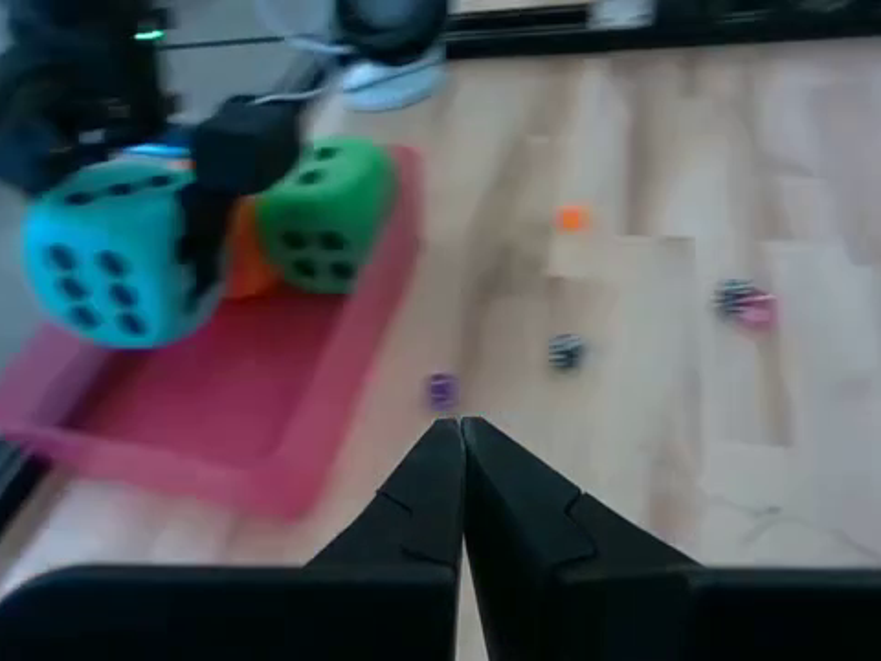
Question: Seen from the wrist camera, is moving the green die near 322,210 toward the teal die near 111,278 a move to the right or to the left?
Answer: Left

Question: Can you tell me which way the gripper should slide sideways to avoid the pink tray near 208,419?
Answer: Right

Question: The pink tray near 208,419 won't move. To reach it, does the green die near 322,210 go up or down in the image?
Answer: Down

